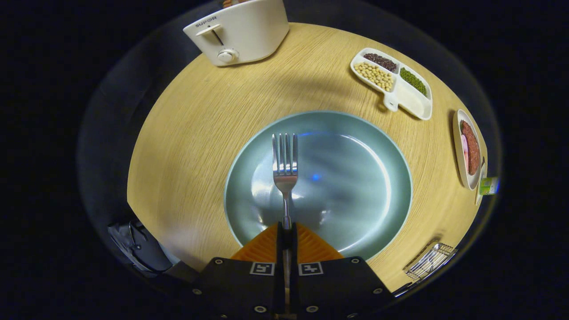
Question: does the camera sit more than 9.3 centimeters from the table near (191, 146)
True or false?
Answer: True

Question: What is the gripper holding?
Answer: The gripper is holding a metal fork.

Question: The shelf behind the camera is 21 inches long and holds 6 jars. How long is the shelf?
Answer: 21 inches.

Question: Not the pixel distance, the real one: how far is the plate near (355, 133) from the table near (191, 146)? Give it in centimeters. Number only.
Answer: 23.8

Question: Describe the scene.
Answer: A fisheye view looks down on a light wooden table with a large blue-green plate in the middle. A white toaster sits at the top, and a divided white dish of beans is at the upper right. Another white dish with something reddish on it is at the right edge.

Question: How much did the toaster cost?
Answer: I can't tell the toaster's price from the photo.

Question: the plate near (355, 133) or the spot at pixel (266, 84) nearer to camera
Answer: plate near (355, 133)

